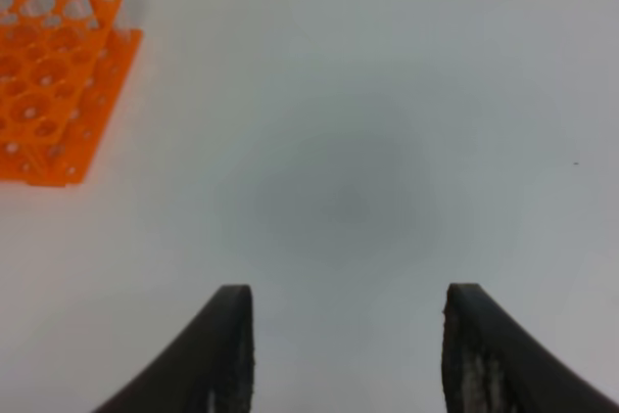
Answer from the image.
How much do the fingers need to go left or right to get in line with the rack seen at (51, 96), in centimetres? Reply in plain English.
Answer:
It's 18.6 cm to the left.
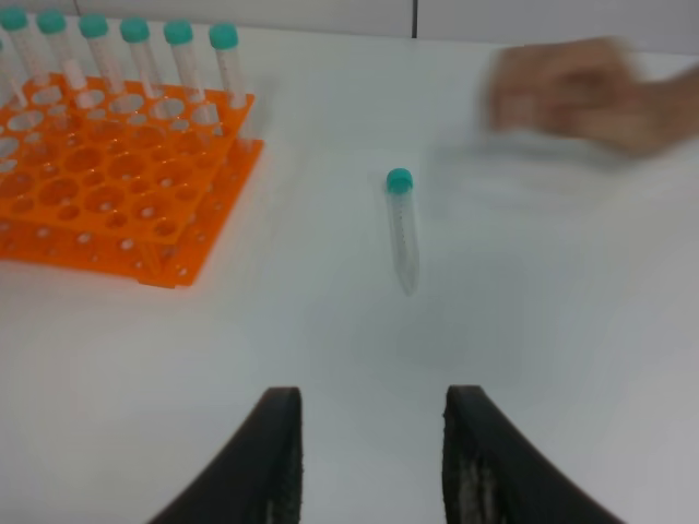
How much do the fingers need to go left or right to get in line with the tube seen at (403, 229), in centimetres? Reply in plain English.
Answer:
It's 4.8 cm to the right.
